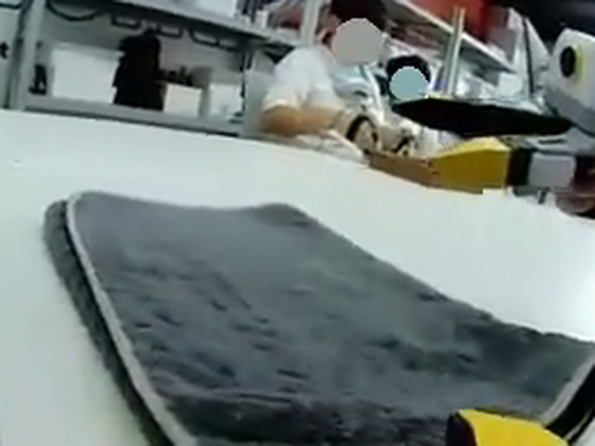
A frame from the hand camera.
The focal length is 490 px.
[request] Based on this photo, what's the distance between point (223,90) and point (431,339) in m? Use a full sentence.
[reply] The direct distance between point (223,90) and point (431,339) works out to 2.752 metres.
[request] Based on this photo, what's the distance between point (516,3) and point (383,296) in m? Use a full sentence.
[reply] The direct distance between point (516,3) and point (383,296) works out to 5.380 metres.
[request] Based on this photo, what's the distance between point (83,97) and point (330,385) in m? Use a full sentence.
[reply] The direct distance between point (83,97) and point (330,385) works out to 2.402 metres.
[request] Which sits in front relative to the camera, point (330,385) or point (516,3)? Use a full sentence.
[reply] Point (330,385) and point (516,3) differ in depth, and the closer of them is point (330,385).
